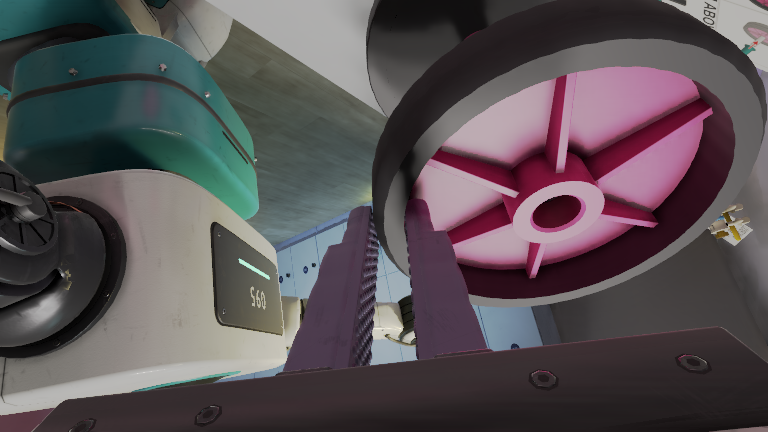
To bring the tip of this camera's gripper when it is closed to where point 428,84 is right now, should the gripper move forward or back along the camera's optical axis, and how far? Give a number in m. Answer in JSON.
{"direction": "back", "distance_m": 0.050}

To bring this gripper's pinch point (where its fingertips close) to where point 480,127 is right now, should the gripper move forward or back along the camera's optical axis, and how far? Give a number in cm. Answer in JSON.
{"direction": "back", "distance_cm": 2.8}

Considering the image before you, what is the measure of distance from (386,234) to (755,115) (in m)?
0.155

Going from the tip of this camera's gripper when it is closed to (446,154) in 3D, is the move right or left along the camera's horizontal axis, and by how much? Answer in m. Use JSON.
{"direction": "right", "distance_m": 0.025}

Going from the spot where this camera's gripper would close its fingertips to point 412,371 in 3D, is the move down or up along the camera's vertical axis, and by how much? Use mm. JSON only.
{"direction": "down", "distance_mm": 24}

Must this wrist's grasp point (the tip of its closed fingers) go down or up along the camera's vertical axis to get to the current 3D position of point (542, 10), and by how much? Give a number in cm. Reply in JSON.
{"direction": "up", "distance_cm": 7.8}

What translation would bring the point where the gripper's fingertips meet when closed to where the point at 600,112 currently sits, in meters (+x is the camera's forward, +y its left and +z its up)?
(-0.031, -0.092, 0.050)

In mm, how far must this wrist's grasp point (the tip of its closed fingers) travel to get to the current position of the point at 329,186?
2687

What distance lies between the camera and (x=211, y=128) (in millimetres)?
442

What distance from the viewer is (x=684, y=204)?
0.207m

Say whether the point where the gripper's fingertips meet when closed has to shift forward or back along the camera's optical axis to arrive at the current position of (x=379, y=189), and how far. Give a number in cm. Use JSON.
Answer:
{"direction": "back", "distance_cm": 2.8}

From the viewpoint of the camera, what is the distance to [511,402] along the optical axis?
0.064 meters

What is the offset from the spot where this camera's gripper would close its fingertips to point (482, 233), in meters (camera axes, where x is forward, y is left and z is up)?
(0.004, -0.048, -0.005)

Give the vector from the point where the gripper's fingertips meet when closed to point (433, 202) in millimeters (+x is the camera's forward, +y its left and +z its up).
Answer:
(4, -22, 11)

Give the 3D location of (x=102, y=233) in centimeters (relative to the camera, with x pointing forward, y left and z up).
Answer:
(29.7, 20.7, -1.3)

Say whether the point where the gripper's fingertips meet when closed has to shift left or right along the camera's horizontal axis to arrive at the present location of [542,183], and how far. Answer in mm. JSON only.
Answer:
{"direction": "right", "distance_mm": 67}

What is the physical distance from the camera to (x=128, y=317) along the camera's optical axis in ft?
0.928

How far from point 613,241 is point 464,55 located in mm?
159

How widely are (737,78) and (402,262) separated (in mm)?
154

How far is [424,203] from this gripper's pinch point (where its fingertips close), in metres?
0.023
